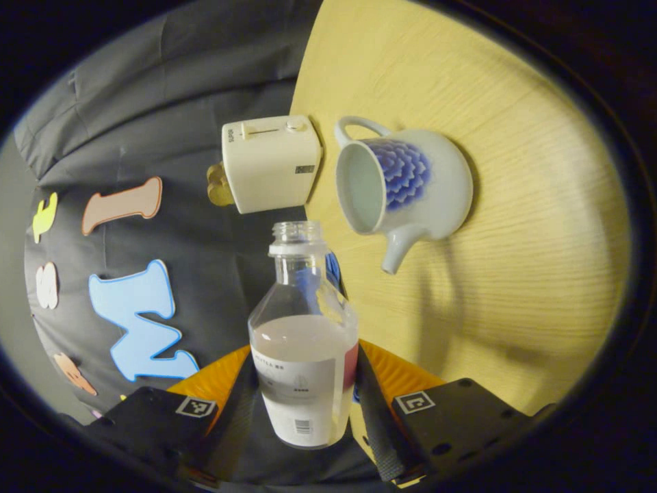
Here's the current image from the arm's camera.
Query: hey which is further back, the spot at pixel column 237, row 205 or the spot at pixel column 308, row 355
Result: spot at pixel column 237, row 205
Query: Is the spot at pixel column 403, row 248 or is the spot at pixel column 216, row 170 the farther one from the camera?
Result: spot at pixel column 216, row 170
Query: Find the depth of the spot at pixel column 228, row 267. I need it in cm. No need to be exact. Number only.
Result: 48
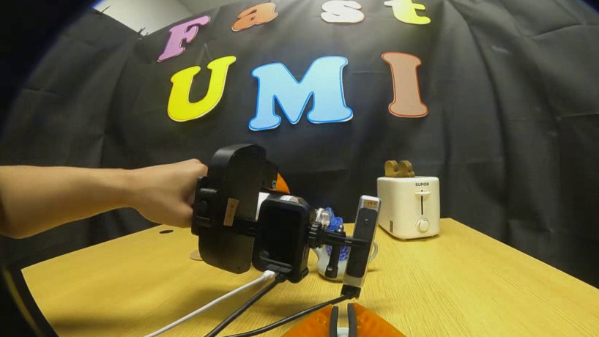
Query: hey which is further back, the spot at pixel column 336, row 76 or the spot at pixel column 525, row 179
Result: spot at pixel column 336, row 76
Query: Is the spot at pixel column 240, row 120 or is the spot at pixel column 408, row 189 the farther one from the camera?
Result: spot at pixel column 240, row 120
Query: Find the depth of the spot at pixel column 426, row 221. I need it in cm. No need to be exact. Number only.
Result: 46
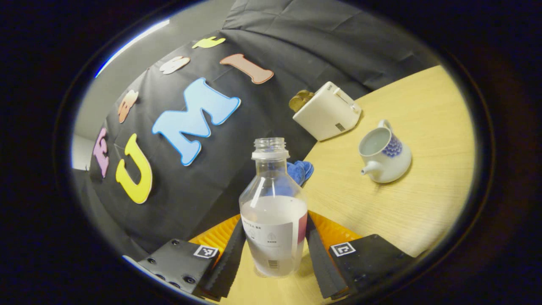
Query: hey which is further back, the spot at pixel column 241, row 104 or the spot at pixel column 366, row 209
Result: spot at pixel column 241, row 104
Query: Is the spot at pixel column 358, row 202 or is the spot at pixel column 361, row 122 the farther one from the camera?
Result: spot at pixel column 361, row 122
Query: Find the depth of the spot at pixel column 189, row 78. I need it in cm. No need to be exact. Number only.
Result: 51
